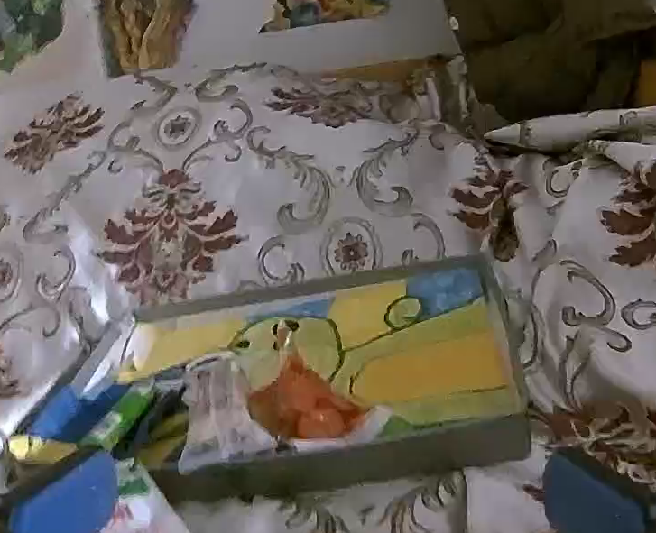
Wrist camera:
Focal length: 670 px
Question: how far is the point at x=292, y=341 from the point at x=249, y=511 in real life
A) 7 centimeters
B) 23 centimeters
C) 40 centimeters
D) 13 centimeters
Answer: B

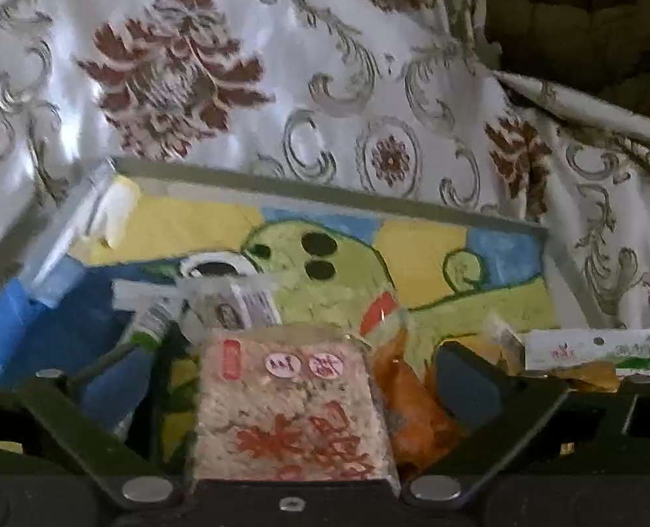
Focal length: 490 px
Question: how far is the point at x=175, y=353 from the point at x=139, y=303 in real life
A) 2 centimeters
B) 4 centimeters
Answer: B

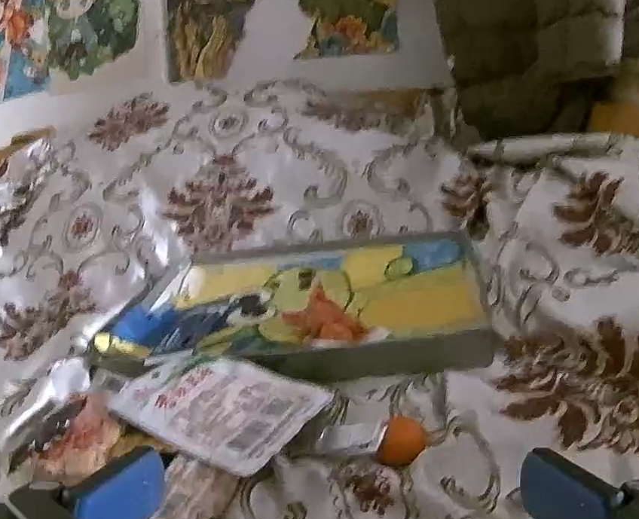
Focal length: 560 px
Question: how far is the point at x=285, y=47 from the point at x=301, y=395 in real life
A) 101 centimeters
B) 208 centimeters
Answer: A

